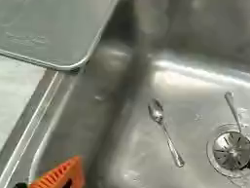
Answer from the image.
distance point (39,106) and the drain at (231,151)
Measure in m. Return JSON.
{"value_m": 0.375}
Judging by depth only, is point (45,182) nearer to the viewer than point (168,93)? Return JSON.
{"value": true}
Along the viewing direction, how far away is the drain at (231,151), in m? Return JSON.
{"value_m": 0.460}
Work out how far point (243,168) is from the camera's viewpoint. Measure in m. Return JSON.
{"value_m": 0.441}
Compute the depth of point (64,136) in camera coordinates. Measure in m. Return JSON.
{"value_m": 0.340}
